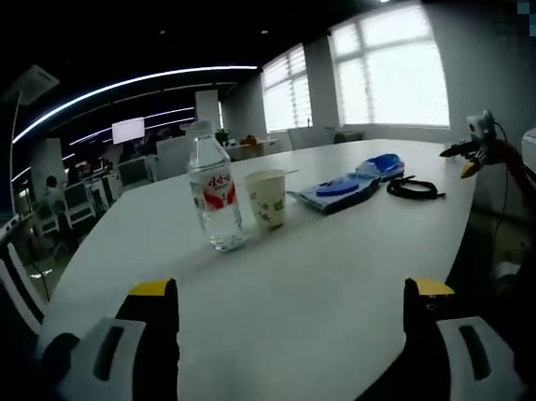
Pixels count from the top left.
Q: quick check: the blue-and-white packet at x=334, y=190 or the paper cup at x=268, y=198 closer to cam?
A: paper cup
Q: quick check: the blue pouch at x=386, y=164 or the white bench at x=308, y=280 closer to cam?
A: white bench
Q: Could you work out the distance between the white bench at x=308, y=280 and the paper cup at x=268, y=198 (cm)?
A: 14.1
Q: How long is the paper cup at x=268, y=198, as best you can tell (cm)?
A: 10.2
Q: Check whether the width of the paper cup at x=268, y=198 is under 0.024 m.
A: no
